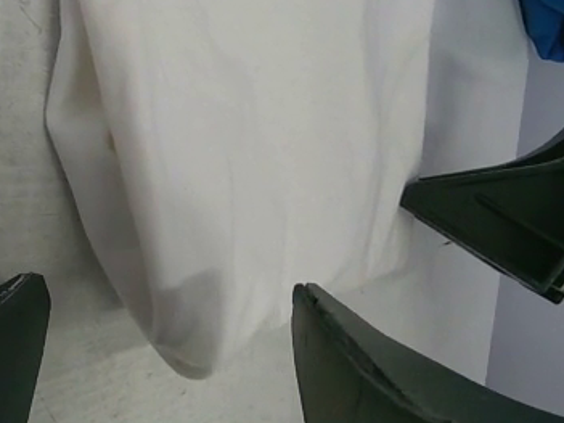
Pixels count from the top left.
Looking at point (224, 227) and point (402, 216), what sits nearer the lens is point (224, 227).
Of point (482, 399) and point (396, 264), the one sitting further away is point (396, 264).
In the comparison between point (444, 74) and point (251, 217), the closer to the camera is point (251, 217).
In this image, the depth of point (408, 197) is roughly 354 millimetres.
